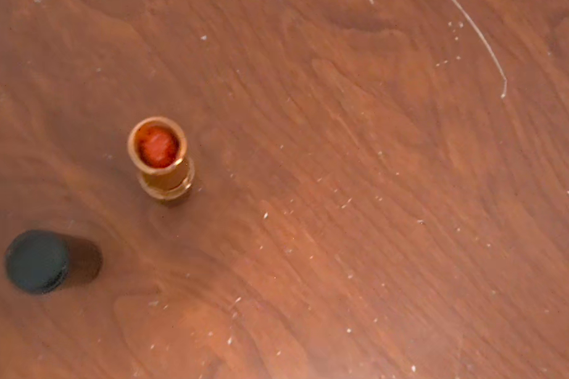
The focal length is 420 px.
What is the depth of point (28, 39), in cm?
18.4
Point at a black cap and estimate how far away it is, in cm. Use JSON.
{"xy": [36, 254], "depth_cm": 13.5}
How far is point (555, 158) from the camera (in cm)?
22.1
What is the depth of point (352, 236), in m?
0.201
